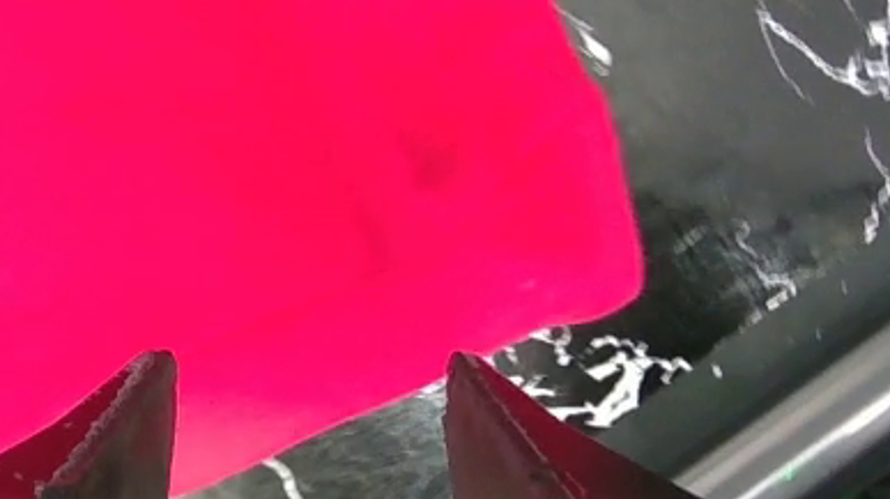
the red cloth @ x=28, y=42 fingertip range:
9.1 cm
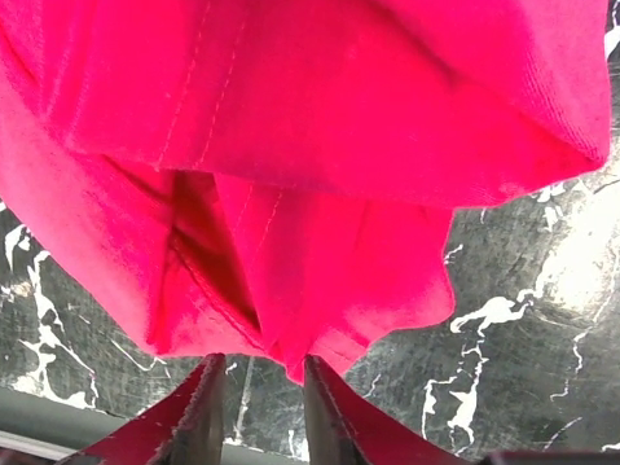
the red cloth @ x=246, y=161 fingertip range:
7.5 cm
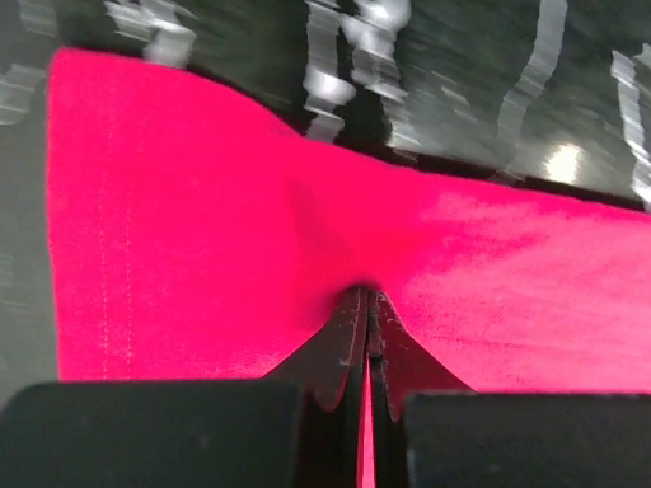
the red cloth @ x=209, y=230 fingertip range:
5.0 cm
